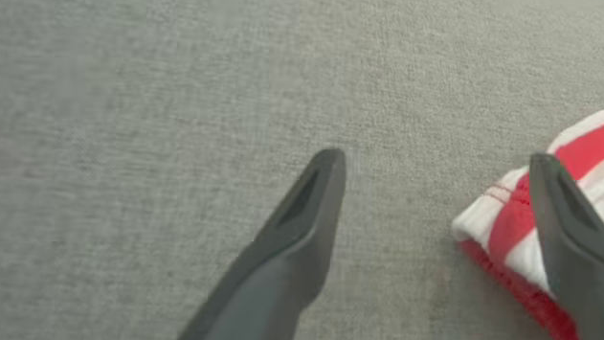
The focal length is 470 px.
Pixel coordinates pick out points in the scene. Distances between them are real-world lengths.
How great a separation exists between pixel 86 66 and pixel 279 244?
0.119 metres

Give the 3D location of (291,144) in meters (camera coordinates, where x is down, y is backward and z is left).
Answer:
(-0.009, -0.158, 0.003)

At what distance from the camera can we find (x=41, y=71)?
16.7cm

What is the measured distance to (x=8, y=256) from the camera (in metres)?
0.130

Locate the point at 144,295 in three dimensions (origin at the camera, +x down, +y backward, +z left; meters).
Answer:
(0.030, -0.126, 0.037)

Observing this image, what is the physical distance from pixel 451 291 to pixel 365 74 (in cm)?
9.2

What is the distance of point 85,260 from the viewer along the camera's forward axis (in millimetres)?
131

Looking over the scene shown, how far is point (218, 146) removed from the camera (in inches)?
6.10

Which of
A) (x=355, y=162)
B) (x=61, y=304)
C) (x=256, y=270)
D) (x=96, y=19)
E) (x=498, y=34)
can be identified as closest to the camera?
(x=256, y=270)

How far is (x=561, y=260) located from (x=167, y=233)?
0.100m

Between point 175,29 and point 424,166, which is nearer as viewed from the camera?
point 424,166

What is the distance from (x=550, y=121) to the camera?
0.591 ft

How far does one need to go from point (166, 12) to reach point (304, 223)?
138mm

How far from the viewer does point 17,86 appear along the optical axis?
16.3 centimetres

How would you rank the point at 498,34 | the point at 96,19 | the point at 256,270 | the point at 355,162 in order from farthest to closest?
the point at 498,34
the point at 96,19
the point at 355,162
the point at 256,270

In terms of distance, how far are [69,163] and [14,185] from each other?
1.3 cm

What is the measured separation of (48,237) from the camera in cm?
13.4

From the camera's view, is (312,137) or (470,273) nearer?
(470,273)

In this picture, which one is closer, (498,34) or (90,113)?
(90,113)

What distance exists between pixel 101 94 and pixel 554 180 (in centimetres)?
13.8

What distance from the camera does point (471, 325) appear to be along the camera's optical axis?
0.413ft

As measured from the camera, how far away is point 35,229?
0.135 metres

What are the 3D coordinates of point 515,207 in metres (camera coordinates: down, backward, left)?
(0.010, -0.113, -0.055)
